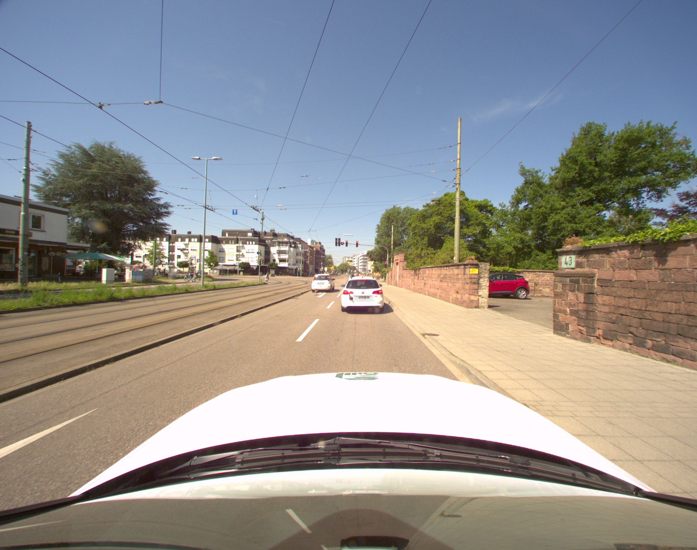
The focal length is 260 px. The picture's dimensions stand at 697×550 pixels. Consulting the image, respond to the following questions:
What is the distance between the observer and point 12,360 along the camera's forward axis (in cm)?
449

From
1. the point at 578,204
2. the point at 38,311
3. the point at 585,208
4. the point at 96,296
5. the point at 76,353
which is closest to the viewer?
the point at 76,353

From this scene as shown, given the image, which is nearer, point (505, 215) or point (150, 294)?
point (150, 294)

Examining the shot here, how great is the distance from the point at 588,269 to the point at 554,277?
90cm

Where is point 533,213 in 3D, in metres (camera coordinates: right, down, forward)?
(18.17, -6.01, 26.38)

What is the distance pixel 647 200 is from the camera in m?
27.0

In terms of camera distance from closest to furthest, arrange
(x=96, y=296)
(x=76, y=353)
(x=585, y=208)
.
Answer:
(x=76, y=353) → (x=96, y=296) → (x=585, y=208)

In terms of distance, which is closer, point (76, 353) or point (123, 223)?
point (76, 353)

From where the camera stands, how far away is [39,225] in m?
25.3

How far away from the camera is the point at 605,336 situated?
5.28 meters

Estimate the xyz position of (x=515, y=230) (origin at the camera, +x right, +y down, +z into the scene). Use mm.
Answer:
(19487, -5133, 31354)

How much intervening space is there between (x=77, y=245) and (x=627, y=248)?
42.3 meters

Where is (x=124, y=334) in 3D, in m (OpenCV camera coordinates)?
(-5.56, 1.47, 6.33)

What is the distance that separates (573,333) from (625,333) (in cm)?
111

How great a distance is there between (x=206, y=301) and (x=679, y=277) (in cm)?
1587

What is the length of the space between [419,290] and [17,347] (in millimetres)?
18464

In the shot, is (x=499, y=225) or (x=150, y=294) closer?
(x=150, y=294)

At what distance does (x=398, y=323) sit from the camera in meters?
8.13

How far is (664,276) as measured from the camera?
4.25 m

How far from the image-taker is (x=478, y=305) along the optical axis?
11454 millimetres

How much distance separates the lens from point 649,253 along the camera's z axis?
4482mm

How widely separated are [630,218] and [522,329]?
26.2 metres

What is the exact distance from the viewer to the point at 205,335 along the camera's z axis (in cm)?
677
